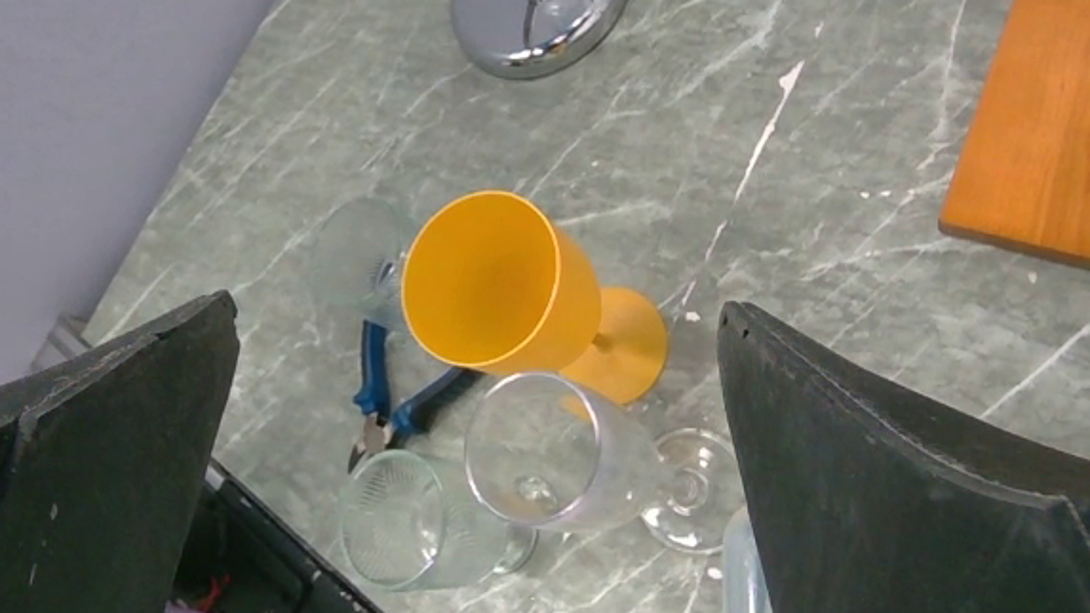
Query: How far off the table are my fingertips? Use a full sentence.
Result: The fingertips are 14.0 inches off the table.
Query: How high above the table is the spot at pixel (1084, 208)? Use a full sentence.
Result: The spot at pixel (1084, 208) is 0.8 inches above the table.
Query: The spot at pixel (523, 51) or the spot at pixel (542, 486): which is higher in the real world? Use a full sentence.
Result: Of the spot at pixel (523, 51) and the spot at pixel (542, 486), the spot at pixel (542, 486) is higher.
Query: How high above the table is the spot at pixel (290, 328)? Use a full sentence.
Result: The spot at pixel (290, 328) is 0.0 inches above the table.
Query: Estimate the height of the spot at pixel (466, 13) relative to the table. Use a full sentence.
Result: The spot at pixel (466, 13) is 0.7 inches above the table.
